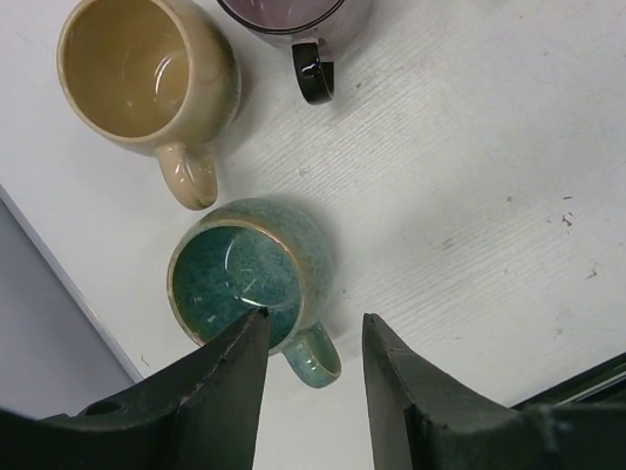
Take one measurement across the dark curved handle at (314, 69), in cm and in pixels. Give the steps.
Actual size ≈ 3.3 cm
Opposite edges: (309, 42), (321, 103)
Apparent size = √((321 - 309)² + (103 - 42)²) = 62 px
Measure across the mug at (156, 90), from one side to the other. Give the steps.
Actual size ≈ 9.2 cm
Opposite edges: (114, 141), (213, 23)
Apparent size = √((213 - 114)² + (141 - 23)²) = 154 px
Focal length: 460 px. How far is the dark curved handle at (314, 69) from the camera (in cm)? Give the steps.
Depth = focal length · actual size / apparent size = 460 · 3.3 / 62 = 24.5 cm
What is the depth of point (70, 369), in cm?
40.9
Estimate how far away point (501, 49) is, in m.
0.304
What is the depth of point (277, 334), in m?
0.335
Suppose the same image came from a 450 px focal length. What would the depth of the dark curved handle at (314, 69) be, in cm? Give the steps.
Depth = focal length · actual size / apparent size = 450 · 3.3 / 62 = 24.0 cm
